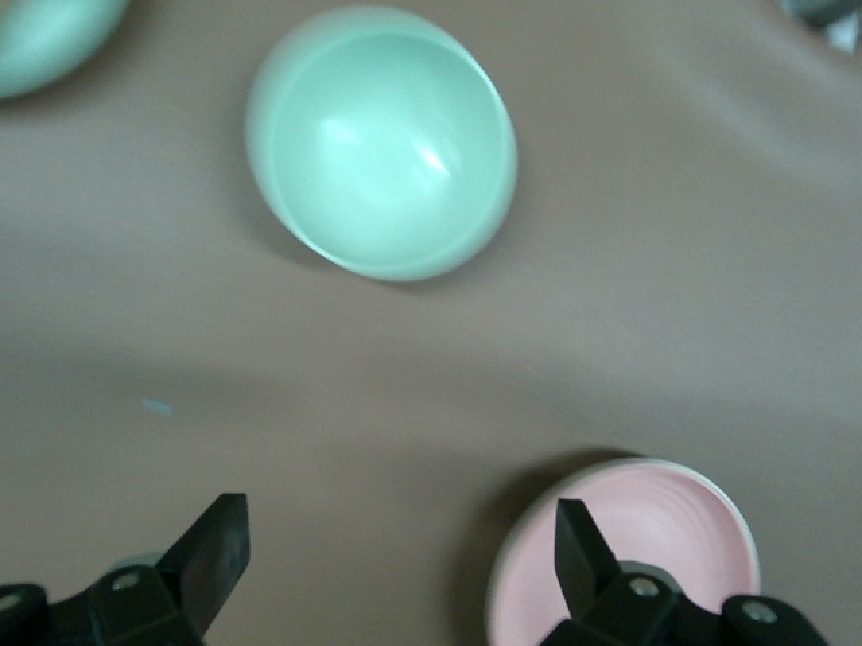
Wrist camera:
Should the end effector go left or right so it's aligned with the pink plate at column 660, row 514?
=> Right.
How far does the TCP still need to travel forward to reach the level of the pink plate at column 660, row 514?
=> About 0.187 metres.
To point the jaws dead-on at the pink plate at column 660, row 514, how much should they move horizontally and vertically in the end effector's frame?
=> Right by 0.165 metres; down by 0.083 metres.
